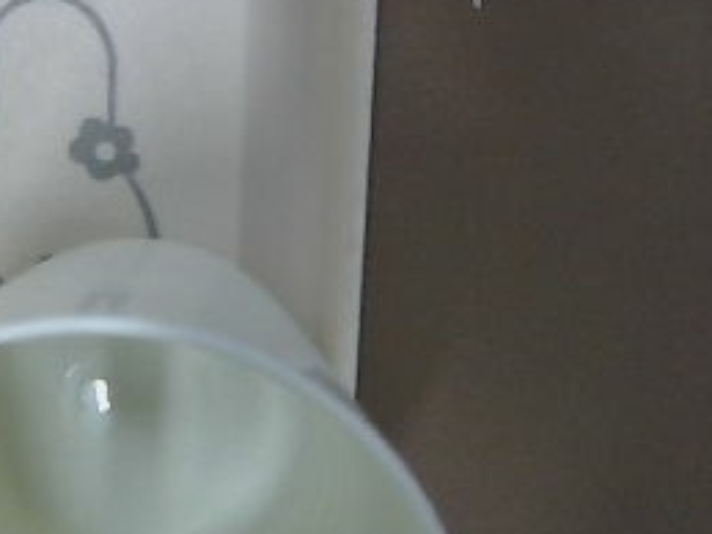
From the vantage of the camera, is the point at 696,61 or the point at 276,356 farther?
the point at 696,61

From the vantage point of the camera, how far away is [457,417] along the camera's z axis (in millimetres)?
223

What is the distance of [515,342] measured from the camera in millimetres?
221

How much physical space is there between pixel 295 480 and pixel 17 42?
0.273 ft

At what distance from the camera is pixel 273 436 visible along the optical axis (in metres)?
0.217

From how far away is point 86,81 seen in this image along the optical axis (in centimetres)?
20.0

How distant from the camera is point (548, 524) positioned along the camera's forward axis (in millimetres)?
230

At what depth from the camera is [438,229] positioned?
0.214 m

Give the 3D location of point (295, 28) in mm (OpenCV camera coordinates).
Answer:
(-10, -38, 200)

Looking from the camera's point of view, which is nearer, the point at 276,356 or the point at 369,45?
the point at 276,356

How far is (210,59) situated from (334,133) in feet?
0.076

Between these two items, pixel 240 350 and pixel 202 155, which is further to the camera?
pixel 202 155

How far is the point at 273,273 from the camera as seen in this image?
210 millimetres

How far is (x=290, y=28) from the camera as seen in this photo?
20.0 cm

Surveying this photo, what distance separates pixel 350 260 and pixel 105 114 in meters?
0.046

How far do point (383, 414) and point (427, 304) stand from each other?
0.82 inches

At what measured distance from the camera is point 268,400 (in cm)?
21.7

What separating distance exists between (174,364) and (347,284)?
3.2 centimetres

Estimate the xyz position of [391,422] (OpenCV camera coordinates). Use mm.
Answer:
(6, 27, 222)

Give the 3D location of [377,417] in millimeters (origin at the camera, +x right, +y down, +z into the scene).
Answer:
(4, 26, 221)
